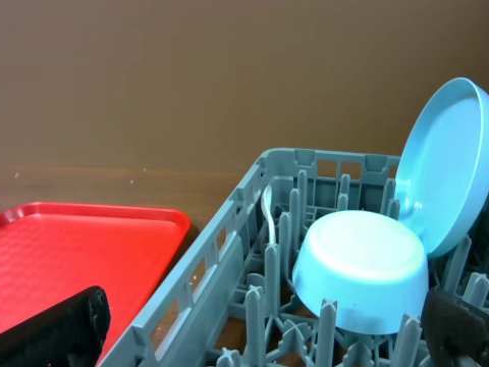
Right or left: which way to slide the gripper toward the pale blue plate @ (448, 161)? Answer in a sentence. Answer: The pale blue plate @ (448, 161) is positioned to the gripper's right.
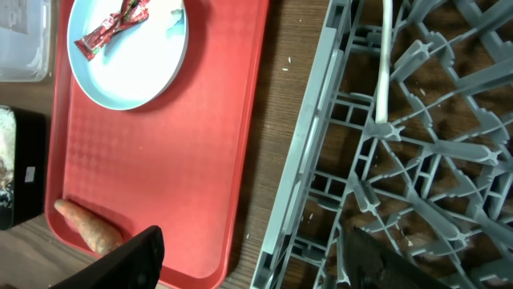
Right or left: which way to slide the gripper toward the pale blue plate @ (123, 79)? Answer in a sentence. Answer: The pale blue plate @ (123, 79) is positioned to the gripper's left.
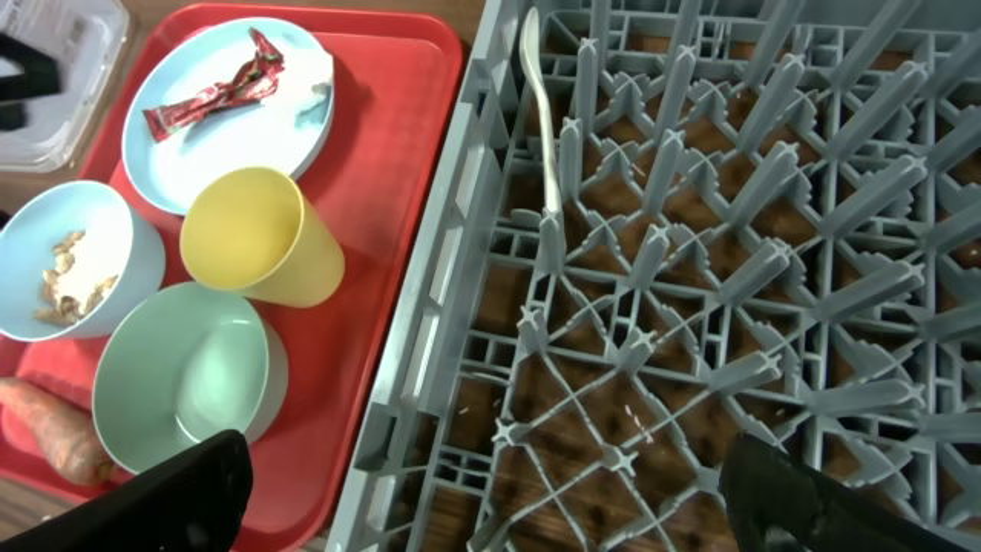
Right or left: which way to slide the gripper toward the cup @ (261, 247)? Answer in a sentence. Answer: The cup @ (261, 247) is positioned to the gripper's left.
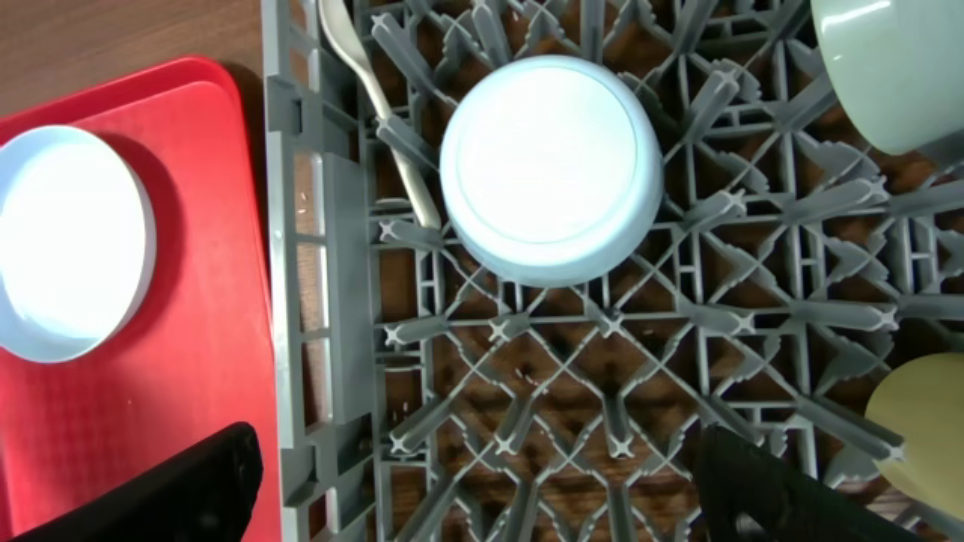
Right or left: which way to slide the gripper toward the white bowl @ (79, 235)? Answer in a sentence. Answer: The white bowl @ (79, 235) is positioned to the gripper's left.
